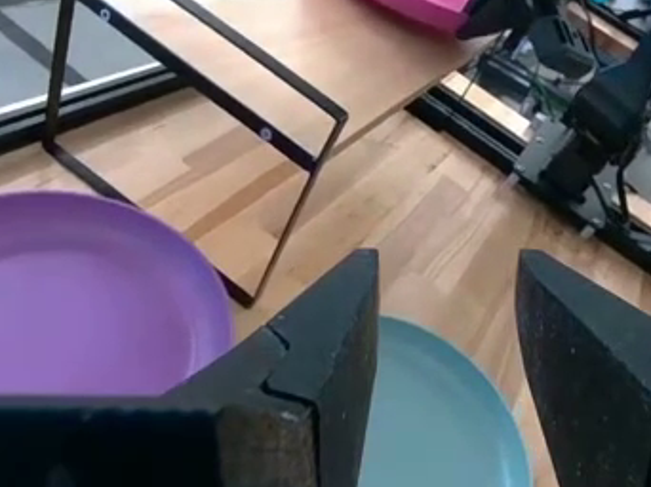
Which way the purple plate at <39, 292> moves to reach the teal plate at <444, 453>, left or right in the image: right.
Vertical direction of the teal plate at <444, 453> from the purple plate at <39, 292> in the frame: down
